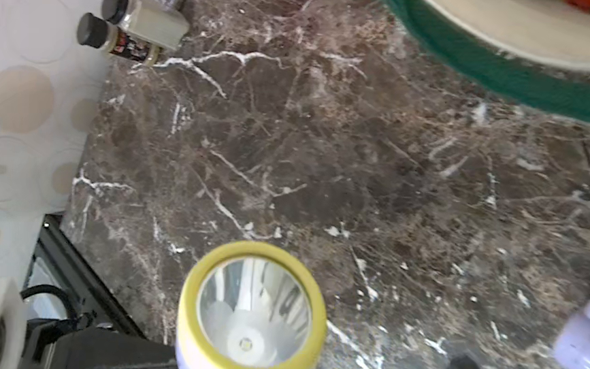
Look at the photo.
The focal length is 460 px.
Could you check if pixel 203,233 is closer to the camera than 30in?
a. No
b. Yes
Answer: b
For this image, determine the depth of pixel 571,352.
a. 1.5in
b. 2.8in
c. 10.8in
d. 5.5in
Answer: c
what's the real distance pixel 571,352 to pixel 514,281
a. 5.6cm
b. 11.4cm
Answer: a
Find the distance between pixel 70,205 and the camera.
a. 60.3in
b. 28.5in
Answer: b
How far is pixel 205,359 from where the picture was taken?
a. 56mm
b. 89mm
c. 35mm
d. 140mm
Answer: d
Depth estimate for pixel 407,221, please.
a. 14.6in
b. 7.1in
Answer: a
